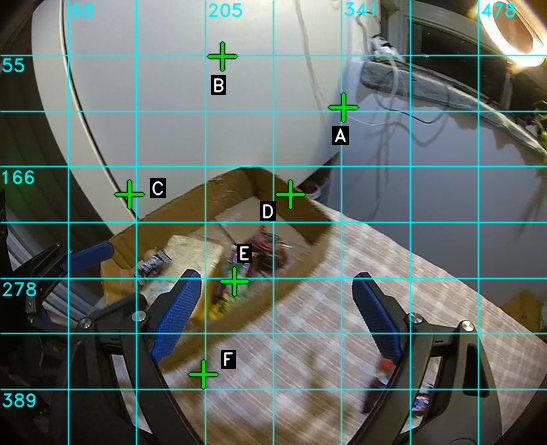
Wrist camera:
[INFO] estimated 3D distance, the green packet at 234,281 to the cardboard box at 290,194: 12.9cm
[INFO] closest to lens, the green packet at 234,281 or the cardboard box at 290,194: The green packet
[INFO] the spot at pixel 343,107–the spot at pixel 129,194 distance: 60.6cm
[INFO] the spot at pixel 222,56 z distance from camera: 23.1cm
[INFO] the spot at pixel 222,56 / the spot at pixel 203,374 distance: 39.8cm
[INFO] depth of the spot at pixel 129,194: 22.7cm
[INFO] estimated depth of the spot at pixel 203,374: 16.4cm
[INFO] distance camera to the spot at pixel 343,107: 56.5cm
